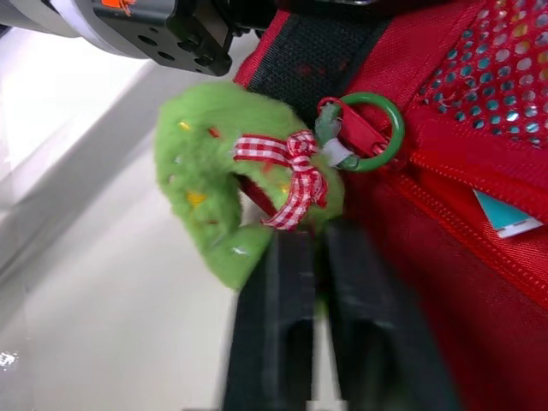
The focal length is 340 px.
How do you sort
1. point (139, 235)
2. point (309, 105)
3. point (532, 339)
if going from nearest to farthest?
point (532, 339)
point (309, 105)
point (139, 235)

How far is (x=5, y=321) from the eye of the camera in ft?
0.533

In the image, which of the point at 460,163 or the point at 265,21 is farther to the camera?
the point at 265,21

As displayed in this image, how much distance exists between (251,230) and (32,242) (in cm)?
15.9

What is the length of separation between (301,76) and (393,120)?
31 mm

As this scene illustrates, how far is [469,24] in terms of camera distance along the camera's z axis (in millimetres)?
85

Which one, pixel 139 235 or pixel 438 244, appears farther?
pixel 139 235

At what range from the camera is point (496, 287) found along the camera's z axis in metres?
0.081

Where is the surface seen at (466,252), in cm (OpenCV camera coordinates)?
(4.9, 1.2, 8.5)

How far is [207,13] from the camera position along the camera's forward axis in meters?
0.103

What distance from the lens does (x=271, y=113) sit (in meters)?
0.093

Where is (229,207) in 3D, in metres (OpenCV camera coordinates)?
(-0.014, 0.001, 0.099)

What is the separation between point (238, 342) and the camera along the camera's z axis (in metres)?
0.059

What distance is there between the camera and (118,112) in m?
0.214

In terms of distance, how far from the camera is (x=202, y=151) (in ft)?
0.309

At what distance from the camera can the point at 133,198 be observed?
166 mm

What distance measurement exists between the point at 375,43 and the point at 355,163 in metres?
0.037

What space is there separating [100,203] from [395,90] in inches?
6.11

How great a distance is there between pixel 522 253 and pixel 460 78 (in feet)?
0.152

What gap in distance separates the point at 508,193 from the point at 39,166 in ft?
0.867

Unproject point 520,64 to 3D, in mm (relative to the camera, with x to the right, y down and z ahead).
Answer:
(59, -34, 80)

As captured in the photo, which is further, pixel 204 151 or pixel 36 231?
pixel 36 231

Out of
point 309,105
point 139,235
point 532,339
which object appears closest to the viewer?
point 532,339
